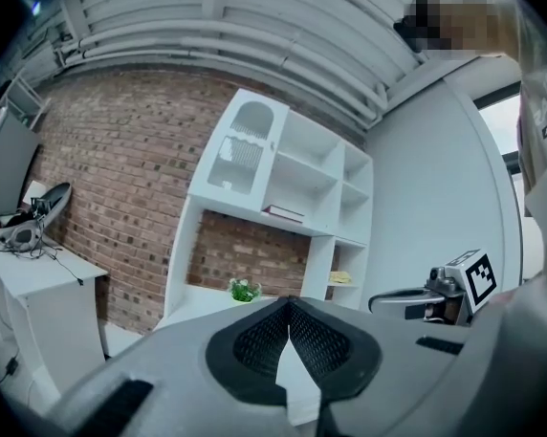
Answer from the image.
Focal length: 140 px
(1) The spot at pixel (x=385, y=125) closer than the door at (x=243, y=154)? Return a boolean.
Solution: false
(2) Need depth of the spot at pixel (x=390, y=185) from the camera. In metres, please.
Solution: about 1.008 metres
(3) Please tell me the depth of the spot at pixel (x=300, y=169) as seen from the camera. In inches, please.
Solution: about 30.0 inches
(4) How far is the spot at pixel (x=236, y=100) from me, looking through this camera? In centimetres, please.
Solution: about 62.2 centimetres
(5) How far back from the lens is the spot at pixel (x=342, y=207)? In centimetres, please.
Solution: about 103.1 centimetres
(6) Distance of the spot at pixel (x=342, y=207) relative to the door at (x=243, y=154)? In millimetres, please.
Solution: about 809 millimetres
